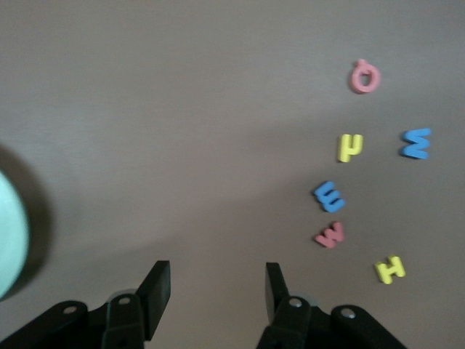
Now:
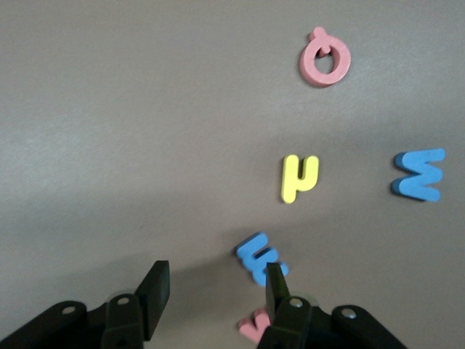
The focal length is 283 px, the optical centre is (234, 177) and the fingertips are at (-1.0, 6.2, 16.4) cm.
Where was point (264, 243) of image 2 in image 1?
[330, 186]
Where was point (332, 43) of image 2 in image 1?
[369, 68]
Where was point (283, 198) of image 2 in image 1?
[340, 159]
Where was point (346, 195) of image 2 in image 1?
[375, 156]
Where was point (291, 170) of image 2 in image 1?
[345, 143]
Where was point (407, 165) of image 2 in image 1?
[409, 138]
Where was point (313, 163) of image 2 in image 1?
[359, 138]
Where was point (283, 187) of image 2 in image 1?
[340, 153]
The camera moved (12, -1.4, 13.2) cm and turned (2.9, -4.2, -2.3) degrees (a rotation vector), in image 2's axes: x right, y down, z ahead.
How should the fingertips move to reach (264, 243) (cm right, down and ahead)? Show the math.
In image 1: (330, 186)
Lens distortion: small
With the camera's turn undone = (330, 186) rotated by (-2.9, 4.2, 2.3) degrees = (353, 205)
Shift in x = 353 - 264 = 89 px
Pixels from centre = 353 - 234 = 119 px
Depth = (focal length * move right - pixels from centre * move ahead) / shift = (283 * 12 - 119 * 13.2) / 89 = (3396 - 1570.8) / 89 = 1825.2 / 89 = 20.5 cm
Right of the camera = (x - centre x) * depth / focal length = (264 - 234) * 20.5 / 283 = 2.2 cm
Down from the camera = (y - centre y) * depth / focal length = (243 - 177) * 20.5 / 283 = 4.8 cm
Offset = (right, down, depth) - fingertips = (2.2, 4.8, 20.5) - (-1.0, 6.2, 16.4) = (3.2, -1.4, 4.1) cm
If I closed now, would that point be between the fingertips? no
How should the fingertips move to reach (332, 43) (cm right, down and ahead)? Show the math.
In image 1: (369, 68)
Lens distortion: small
With the camera's turn undone = (369, 68) rotated by (-2.9, 4.2, 2.3) degrees = (397, 86)
Shift in x = 397 - 332 = 65 px
Pixels from centre = 397 - 234 = 163 px
Depth = (focal length * move right - pixels from centre * move ahead) / shift = (283 * 12 - 163 * 13.2) / 65 = (3396 - 2151.6) / 65 = 1244.4 / 65 = 19.1 cm
Right of the camera = (x - centre x) * depth / focal length = (332 - 234) * 19.1 / 283 = 6.6 cm
Down from the camera = (y - centre y) * depth / focal length = (43 - 177) * 19.1 / 283 = -9.0 cm
Offset = (right, down, depth) - fingertips = (6.6, -9.0, 19.1) - (-1.0, 6.2, 16.4) = (7.6, -15.2, 2.7) cm
If I closed now, would that point be between the fingertips? no
